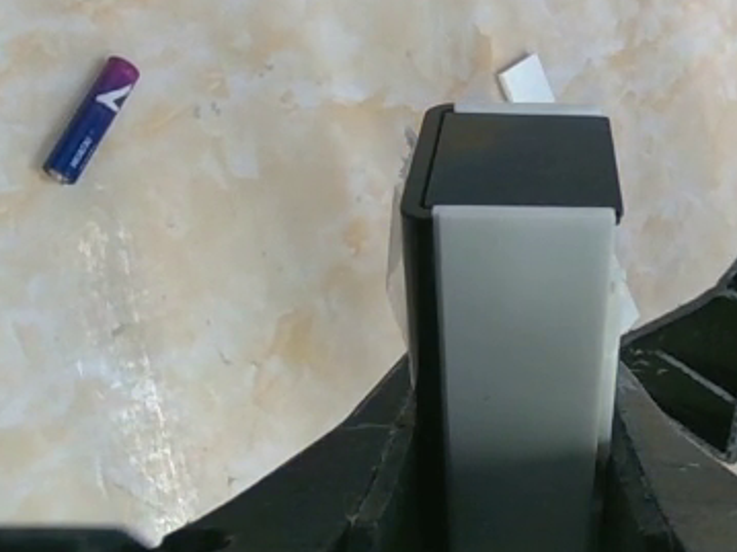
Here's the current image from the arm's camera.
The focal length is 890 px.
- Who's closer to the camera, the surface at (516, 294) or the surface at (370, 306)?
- The surface at (516, 294)
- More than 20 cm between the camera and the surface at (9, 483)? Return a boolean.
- True
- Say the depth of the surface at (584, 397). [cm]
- About 9.9 cm
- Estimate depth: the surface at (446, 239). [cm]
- About 9.1 cm
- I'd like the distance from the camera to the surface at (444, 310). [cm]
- About 9.6 cm
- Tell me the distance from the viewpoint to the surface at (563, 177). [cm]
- About 9.4 cm
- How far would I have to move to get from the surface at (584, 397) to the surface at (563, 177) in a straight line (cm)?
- About 2.5 cm
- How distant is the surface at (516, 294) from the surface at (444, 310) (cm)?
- About 0.8 cm
